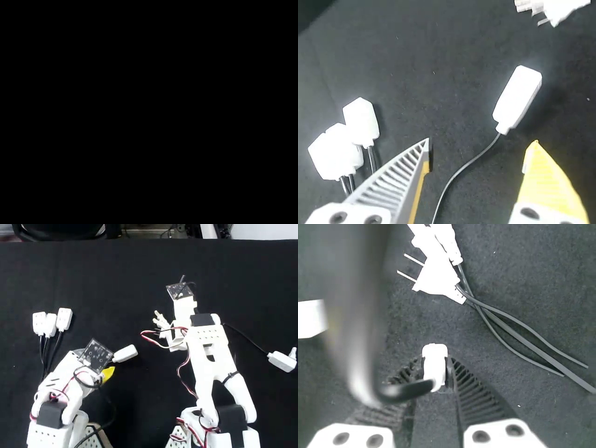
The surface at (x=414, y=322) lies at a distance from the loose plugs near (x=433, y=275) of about 4.0 centimetres.
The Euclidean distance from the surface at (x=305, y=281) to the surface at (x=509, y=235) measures 15.3 centimetres.
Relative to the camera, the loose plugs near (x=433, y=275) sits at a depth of 15.1 centimetres.
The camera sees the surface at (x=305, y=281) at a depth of 15.9 centimetres.
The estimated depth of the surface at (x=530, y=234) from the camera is 14.9 centimetres.
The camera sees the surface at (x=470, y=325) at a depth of 16.7 centimetres.
